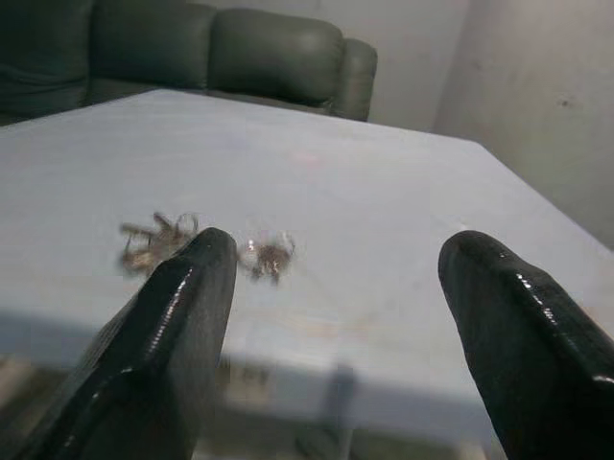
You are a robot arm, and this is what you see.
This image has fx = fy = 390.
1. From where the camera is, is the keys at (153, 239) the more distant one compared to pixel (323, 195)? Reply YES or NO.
NO
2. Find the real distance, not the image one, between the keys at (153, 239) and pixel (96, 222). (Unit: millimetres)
Somewhere around 56 mm.
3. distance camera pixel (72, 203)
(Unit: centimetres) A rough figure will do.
It's about 36 cm away.
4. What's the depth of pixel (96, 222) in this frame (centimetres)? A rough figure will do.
Pixel (96, 222) sits about 33 cm away.
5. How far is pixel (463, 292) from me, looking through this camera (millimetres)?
It's roughly 91 mm from the lens.
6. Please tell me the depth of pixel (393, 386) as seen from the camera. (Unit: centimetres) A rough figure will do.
Roughly 23 cm.
